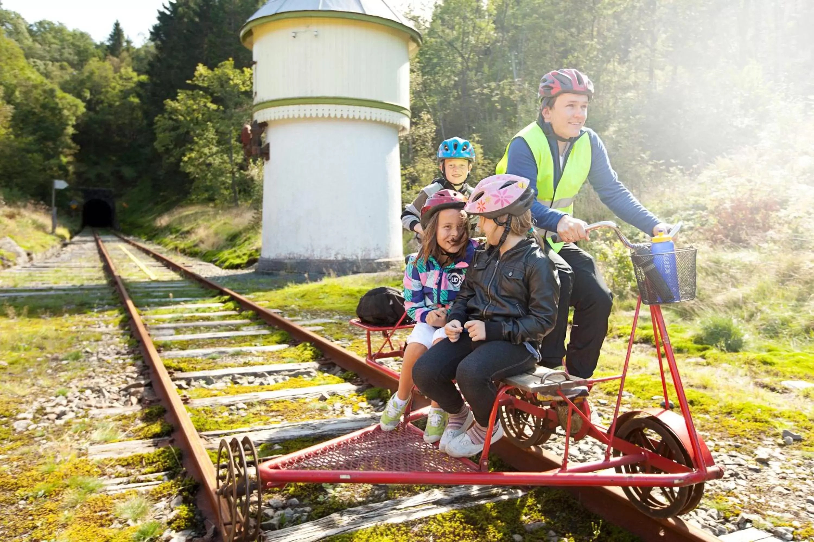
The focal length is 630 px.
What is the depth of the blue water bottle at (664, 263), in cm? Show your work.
Edges: (663, 233), (673, 301)
Real size ≈ 29.5 cm
Apparent size = √((673 − 663)² + (301 − 233)²) = 69 px
Depth = focal length × real size ÷ apparent size = 630 × 29.5 ÷ 69 = 269.3 cm
